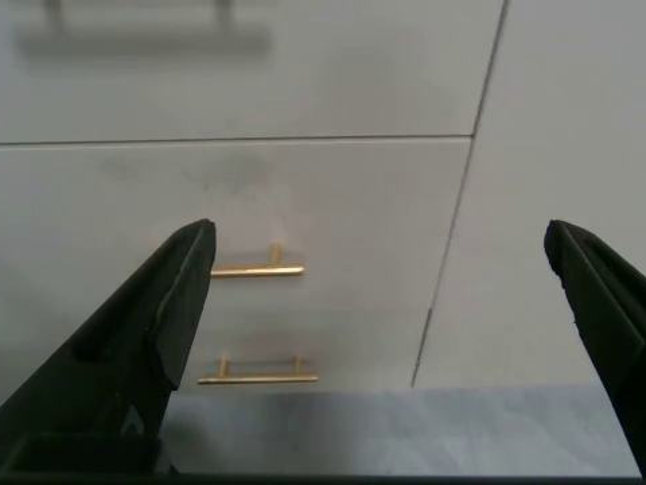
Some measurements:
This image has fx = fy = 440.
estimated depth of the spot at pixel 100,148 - 344 mm
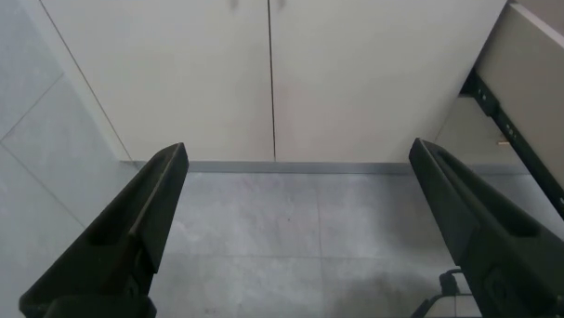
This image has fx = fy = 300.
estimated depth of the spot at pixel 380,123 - 752 mm
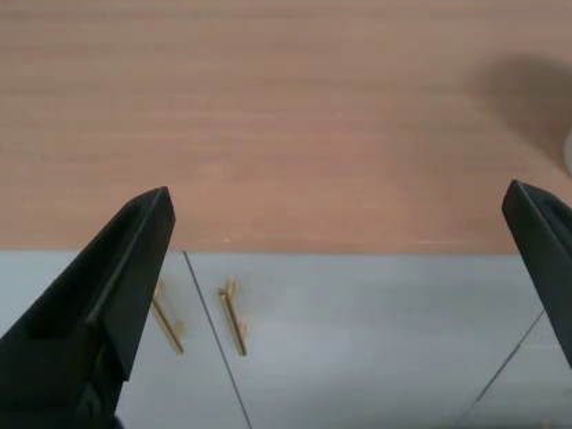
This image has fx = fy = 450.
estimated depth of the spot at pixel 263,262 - 444 mm
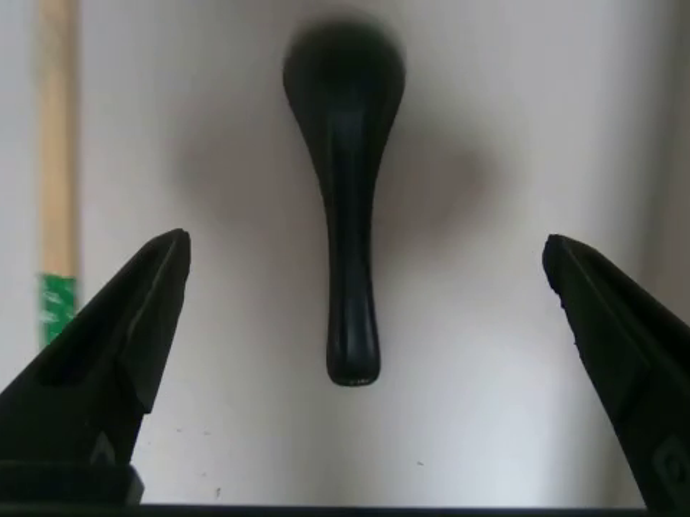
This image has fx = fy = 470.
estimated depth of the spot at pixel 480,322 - 210 mm
